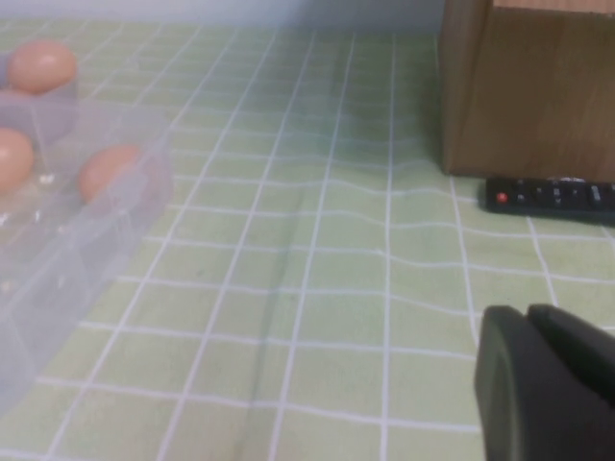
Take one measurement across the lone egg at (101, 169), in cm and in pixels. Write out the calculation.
True size ≈ 4.2 cm
Opposite edges: (80, 188), (130, 145)
Apparent size = sqrt((130 - 80)^2 + (188 - 145)^2) = 66 px
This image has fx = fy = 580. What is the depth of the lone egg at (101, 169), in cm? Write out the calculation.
Distance = focal length * true size / apparent size = 580 * 4.2 / 66 = 36.9 cm
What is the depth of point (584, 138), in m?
0.39
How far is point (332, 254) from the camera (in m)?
0.36
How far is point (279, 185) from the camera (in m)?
0.43
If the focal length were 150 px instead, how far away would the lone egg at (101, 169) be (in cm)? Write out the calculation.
Distance = focal length * true size / apparent size = 150 * 4.2 / 66 = 9.5 cm
